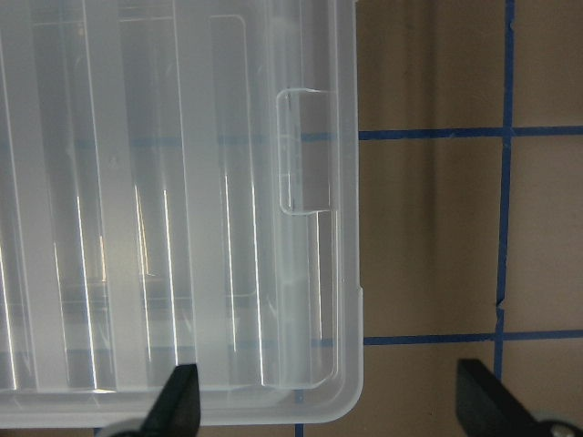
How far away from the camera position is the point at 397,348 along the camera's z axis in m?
0.504

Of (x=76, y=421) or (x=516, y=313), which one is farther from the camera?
(x=516, y=313)

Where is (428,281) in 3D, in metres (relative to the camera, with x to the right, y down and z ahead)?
(0.158, 0.074, 0.494)

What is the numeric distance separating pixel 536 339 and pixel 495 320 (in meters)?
0.056

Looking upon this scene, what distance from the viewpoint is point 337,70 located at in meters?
0.293

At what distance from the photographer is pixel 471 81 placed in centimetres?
46.5

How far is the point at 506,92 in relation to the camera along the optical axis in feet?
1.532

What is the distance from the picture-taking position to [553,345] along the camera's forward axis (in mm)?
506

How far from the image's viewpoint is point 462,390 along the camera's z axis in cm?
14.1

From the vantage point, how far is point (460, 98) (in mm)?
467

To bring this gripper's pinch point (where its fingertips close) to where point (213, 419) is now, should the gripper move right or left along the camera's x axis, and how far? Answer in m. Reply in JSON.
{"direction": "left", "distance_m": 0.074}

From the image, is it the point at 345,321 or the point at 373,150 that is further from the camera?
the point at 373,150

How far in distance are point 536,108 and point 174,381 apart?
488 mm

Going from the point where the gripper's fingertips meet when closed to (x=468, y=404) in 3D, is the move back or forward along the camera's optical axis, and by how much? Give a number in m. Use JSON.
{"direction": "back", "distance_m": 0.025}

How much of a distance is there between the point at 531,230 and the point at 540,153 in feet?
0.290

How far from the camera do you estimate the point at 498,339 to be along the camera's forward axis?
0.504m

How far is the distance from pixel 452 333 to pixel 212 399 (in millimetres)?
297

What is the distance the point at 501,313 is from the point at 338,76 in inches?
14.38

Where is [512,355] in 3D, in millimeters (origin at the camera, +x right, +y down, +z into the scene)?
(263, 165, 507)

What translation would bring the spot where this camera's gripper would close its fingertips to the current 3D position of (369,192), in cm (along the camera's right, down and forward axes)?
(7.4, -8.7, 31.9)

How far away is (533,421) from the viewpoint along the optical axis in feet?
0.361

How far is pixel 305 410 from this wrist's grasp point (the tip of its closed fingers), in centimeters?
18.4

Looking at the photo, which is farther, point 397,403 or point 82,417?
point 397,403

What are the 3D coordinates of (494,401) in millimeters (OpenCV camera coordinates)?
(56, 51, 118)

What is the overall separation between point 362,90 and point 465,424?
0.388 metres
